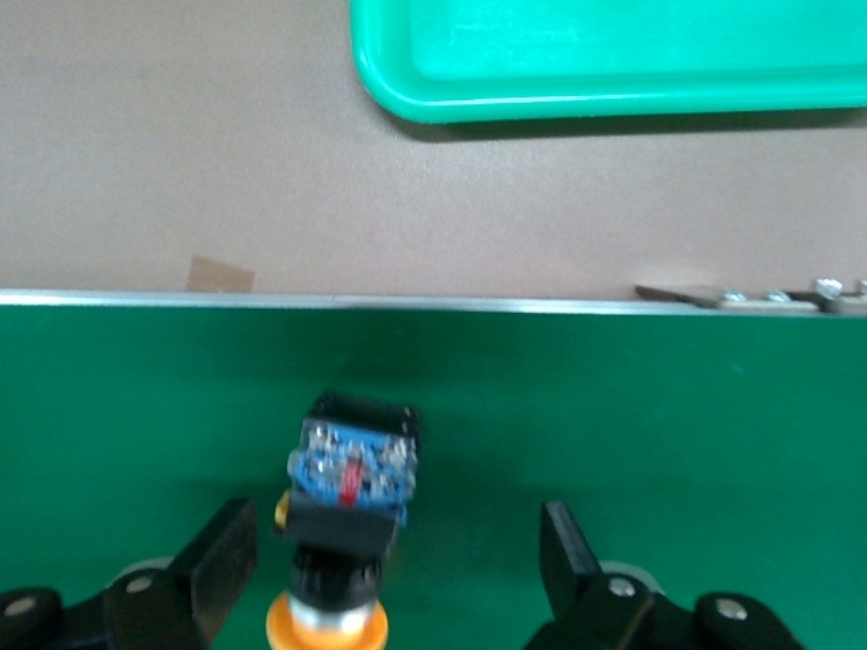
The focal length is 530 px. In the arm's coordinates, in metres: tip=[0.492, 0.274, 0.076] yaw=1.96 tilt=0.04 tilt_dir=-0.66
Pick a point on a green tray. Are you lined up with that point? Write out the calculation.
Green tray: at (438, 60)
Spot straight below the gripper: (406, 498)
Offset right in the image ≈ 0.012 m
Offset up in the image ≈ 0.163 m
Image right, in the arm's axes = (cos(yaw), sin(yaw)) = (cos(1.96), sin(1.96)) = (-0.379, 0.925)
Image up, in the arm's axes = (-sin(yaw), cos(yaw)) = (-0.925, -0.379)
Move = offset right * image right + offset up * image up = 0.012 * (-0.379, 0.925) + 0.163 * (-0.925, -0.379) = (-0.155, -0.051) m
Goal = tip + move = (0.492, 0.274) + (-0.155, -0.051) = (0.337, 0.223) m
Distance to move = sqrt((-0.155)^2 + (-0.051)^2) = 0.163 m
Lined up (within 0.02 m)? 0.163 >= 0.02, so no
